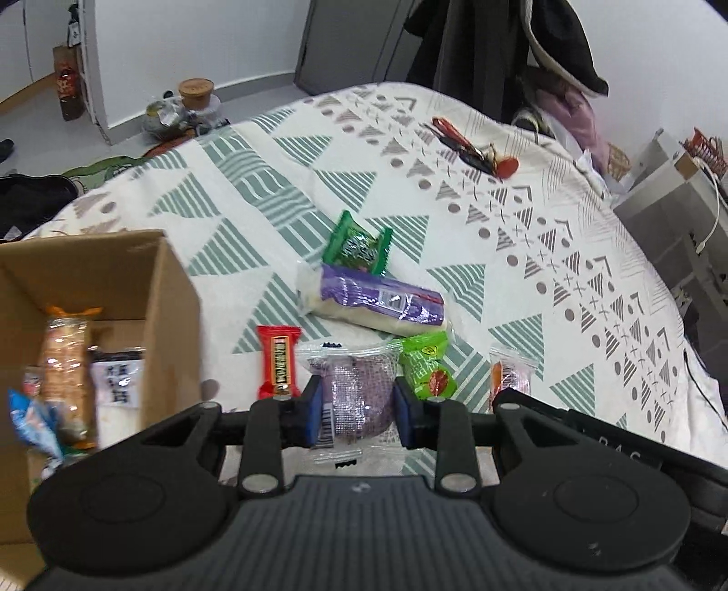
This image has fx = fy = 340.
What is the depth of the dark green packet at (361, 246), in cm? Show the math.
Real size ≈ 5.4 cm
Edge pixels: (330, 234), (387, 257)
Apparent size = √((387 - 330)² + (257 - 234)²) = 61 px
Distance = focal length · real size / apparent size = 340 · 5.4 / 61 = 30.1 cm
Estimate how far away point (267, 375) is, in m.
0.223
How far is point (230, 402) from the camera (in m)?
0.213
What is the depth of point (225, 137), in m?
0.355
